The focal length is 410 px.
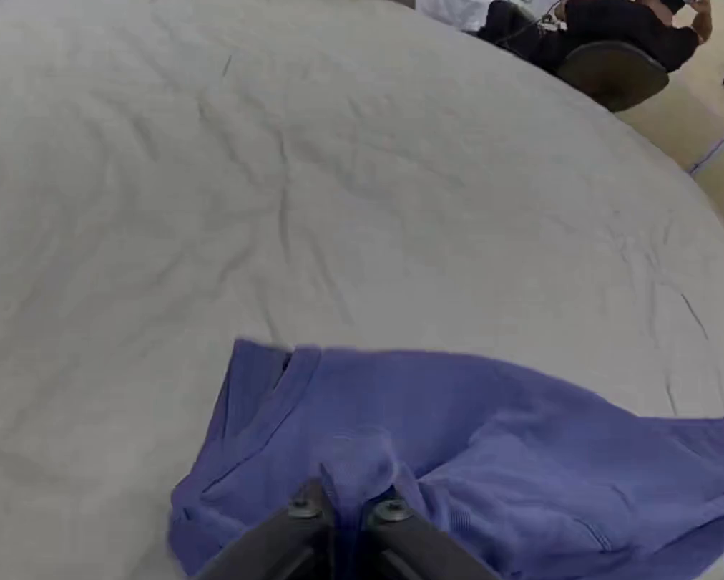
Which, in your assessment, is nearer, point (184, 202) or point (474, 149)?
point (184, 202)

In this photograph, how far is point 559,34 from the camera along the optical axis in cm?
120.4

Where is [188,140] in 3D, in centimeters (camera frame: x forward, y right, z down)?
(30.9, -14.5, -12.6)

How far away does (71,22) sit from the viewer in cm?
37.0

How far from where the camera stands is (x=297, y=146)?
349mm

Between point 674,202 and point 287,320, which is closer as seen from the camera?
point 287,320

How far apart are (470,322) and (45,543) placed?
30.4 cm

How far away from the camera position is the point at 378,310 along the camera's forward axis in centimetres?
27.6

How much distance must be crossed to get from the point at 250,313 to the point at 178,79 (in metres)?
0.285

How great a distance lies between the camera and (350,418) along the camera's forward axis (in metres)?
0.187

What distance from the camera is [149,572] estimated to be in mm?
143

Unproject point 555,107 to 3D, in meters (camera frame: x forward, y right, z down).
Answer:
(0.749, 0.409, -0.390)

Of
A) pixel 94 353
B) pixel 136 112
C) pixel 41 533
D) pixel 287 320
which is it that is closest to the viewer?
pixel 41 533

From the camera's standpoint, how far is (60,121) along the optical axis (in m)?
0.272

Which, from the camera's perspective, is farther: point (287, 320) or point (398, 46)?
point (398, 46)

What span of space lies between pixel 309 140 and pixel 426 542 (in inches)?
13.79

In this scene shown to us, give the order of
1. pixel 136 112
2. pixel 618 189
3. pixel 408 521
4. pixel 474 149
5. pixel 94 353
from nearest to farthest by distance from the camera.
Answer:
pixel 408 521
pixel 94 353
pixel 136 112
pixel 474 149
pixel 618 189

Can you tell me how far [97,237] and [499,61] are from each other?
2.936 feet

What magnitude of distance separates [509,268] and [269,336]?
8.97 inches

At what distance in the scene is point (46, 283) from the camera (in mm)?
201

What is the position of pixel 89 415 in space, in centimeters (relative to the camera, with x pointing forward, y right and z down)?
(17.4, -14.1, 6.4)

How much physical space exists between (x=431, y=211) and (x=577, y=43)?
1304 millimetres

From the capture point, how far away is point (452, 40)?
2.524 feet
